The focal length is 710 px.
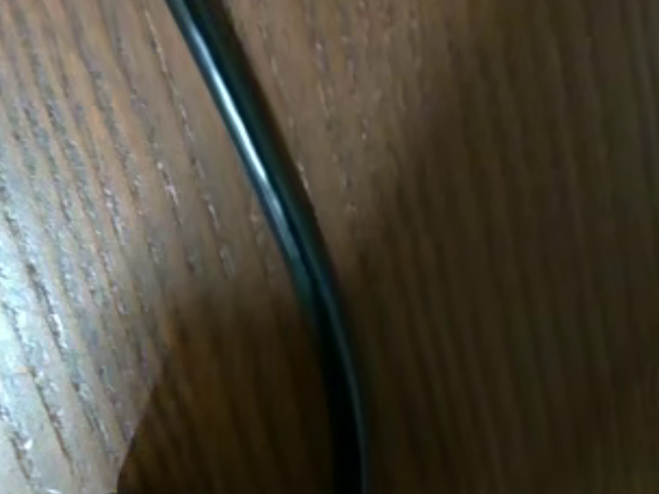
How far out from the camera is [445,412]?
0.102 metres

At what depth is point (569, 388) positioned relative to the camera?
4.17 inches

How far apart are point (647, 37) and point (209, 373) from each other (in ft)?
0.251

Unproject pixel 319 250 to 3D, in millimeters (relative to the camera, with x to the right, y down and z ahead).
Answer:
(-1, 1, 95)

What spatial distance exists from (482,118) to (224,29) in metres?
0.036

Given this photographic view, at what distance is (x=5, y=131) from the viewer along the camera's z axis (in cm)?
8.6

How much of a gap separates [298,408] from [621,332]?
0.050 m

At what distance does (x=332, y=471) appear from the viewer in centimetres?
10.0

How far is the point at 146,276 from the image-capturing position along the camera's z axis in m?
0.091

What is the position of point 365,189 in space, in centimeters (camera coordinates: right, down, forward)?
(0.5, -0.8, 9.5)

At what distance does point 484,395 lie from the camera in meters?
0.103

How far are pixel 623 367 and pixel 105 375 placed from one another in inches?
3.00

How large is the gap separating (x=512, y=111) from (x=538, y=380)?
4.0 cm

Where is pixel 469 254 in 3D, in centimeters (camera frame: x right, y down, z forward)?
(2.0, 0.1, 9.9)

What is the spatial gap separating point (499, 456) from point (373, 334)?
2.8 cm

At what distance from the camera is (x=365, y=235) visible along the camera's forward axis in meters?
0.096

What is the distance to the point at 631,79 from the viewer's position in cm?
10.0

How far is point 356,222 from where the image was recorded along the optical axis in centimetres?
9.6
